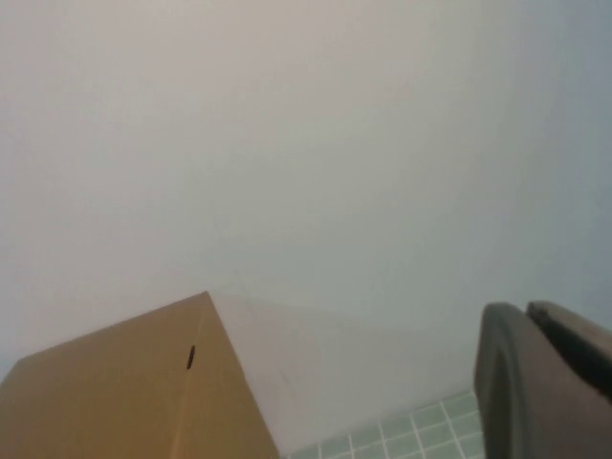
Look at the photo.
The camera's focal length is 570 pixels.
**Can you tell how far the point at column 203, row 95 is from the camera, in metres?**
0.67 metres

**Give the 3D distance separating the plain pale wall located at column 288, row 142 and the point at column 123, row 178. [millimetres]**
204 millimetres

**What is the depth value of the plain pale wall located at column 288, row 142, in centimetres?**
69 centimetres

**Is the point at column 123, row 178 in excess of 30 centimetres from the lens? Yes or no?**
yes

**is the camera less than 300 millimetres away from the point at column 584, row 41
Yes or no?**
no

